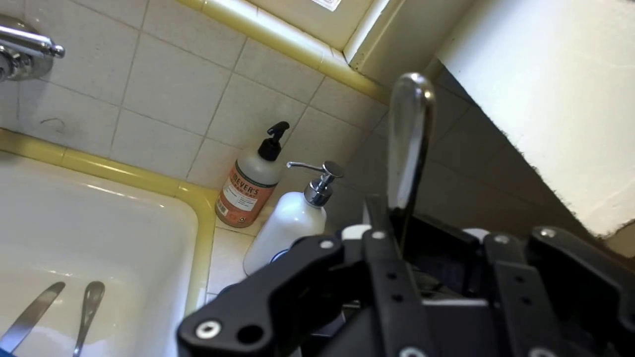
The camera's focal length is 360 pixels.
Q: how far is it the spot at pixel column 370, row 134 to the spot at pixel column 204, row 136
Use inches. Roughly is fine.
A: I get 10 inches.
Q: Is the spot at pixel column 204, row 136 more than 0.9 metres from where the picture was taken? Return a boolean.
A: false
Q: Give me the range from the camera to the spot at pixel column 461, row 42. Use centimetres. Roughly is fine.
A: Depth: 45 centimetres.
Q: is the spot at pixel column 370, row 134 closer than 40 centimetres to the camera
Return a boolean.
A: false
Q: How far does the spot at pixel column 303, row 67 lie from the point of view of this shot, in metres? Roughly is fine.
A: 0.47 metres, roughly.
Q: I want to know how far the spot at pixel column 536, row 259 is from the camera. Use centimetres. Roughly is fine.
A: Roughly 11 centimetres.
